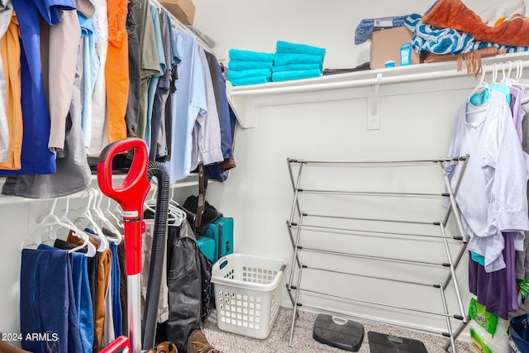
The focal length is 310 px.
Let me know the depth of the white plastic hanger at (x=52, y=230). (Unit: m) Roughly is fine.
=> Approximately 1.24 meters.
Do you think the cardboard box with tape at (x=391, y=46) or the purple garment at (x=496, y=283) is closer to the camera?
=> It looks like the purple garment is nearer.
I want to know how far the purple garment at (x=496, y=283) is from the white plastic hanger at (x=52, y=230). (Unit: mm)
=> About 1956 millimeters.
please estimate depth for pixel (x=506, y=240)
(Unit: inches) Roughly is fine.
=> The depth is 54 inches.
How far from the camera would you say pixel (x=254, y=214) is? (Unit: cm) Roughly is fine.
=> Roughly 212 centimeters.
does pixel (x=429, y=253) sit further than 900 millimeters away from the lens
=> yes
